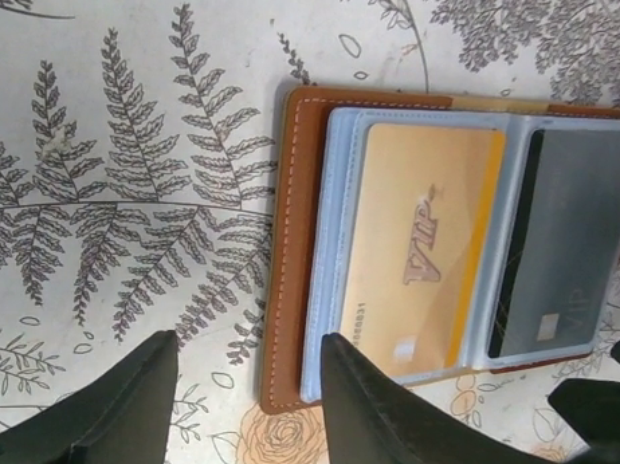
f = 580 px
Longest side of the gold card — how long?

Approximately 8 cm.

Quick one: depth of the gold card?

Approximately 18 cm.

